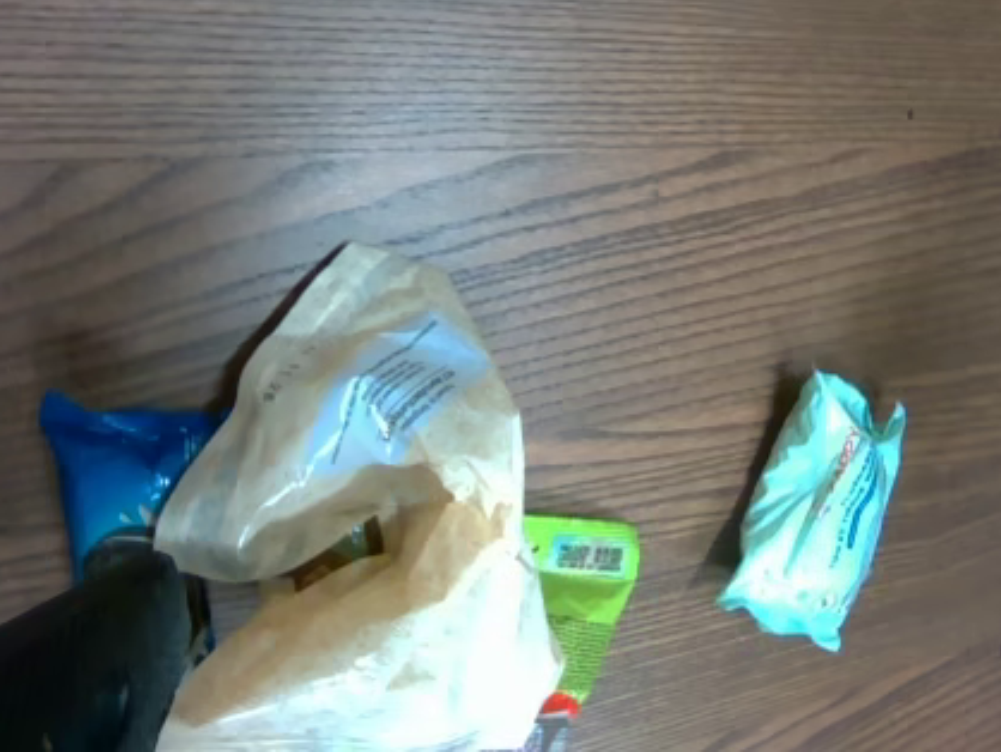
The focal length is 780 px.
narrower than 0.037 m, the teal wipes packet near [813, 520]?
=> no
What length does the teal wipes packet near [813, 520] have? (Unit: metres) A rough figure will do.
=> approximately 0.12 m
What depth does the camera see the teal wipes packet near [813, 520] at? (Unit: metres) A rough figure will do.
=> approximately 0.35 m
